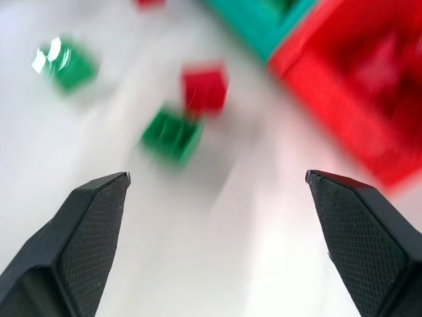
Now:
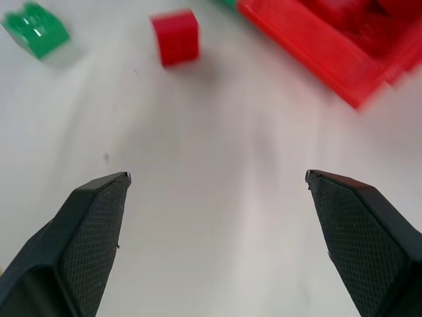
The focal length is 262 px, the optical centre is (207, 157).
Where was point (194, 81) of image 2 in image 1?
[215, 132]
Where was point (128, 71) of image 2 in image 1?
[150, 115]
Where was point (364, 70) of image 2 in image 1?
[394, 152]
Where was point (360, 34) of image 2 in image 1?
[391, 111]
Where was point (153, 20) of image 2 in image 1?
[183, 72]
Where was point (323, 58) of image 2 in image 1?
[351, 130]
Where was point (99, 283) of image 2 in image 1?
on the gripper
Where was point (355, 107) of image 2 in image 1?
[379, 185]
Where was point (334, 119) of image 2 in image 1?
hidden
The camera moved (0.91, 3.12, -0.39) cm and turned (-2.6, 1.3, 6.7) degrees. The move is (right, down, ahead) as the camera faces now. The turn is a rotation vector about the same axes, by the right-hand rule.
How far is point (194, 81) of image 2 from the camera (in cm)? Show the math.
In image 1: (215, 132)
Lens distortion: small
Without the rotation = (215, 132) rotated by (2.6, -1.3, -6.7) degrees = (205, 120)
Shift in y = 120 − 81 = 39 px
Pixels from centre = 120 − 157 = -37 px
Depth = (focal length × move down − pixels from centre × move ahead) / shift = (262 × 3.12 − (-37) × (-0.39)) / 39 = (817.44 − 14.43) / 39 = 803.01 / 39 = 20.6 cm
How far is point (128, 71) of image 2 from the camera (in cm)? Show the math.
In image 1: (150, 115)
Lens distortion: small
Without the rotation = (150, 115) rotated by (2.6, -1.3, -6.7) degrees = (138, 110)
Shift in y = 110 − 71 = 39 px
Pixels from centre = 110 − 157 = -47 px
Depth = (focal length × move down − pixels from centre × move ahead) / shift = (262 × 3.12 − (-47) × (-0.39)) / 39 = (817.44 − 18.33) / 39 = 799.11 / 39 = 20.5 cm
